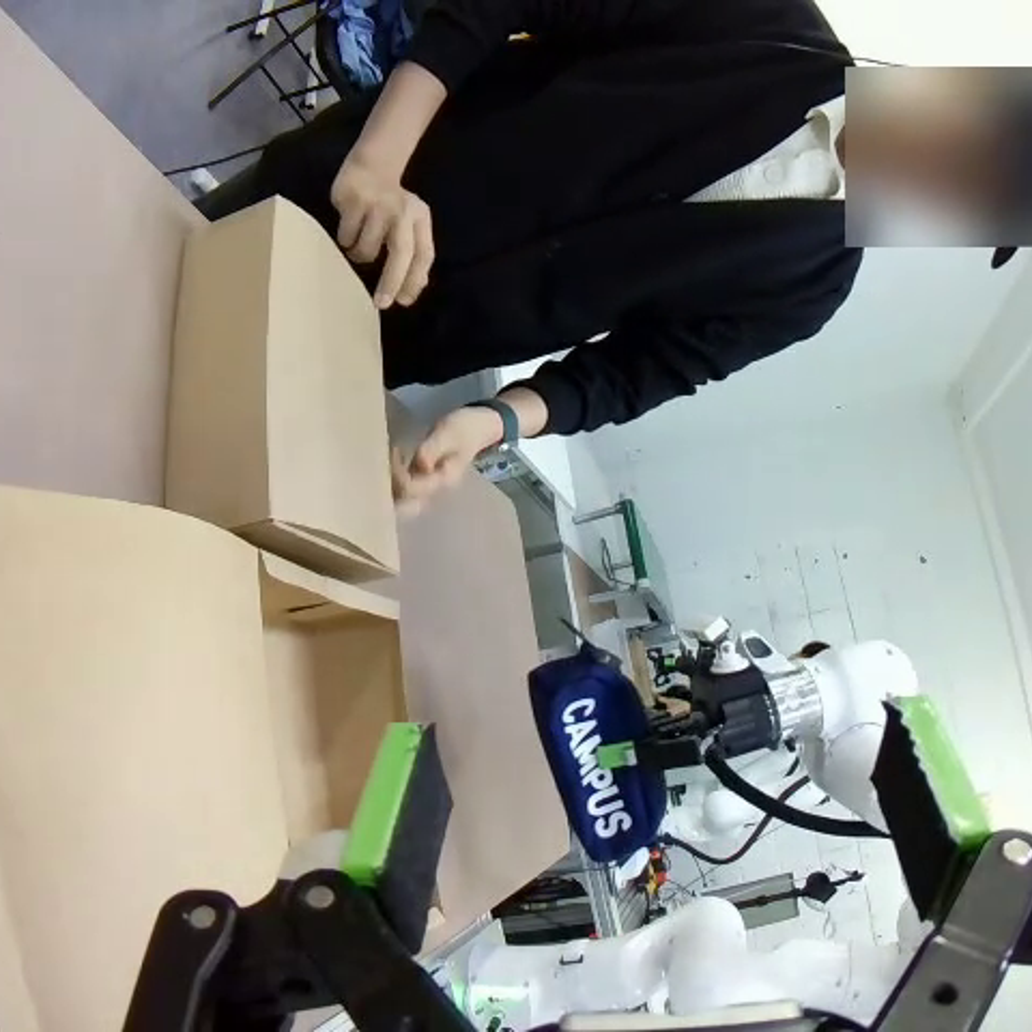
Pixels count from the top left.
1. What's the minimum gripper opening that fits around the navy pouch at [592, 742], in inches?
3.6 in.
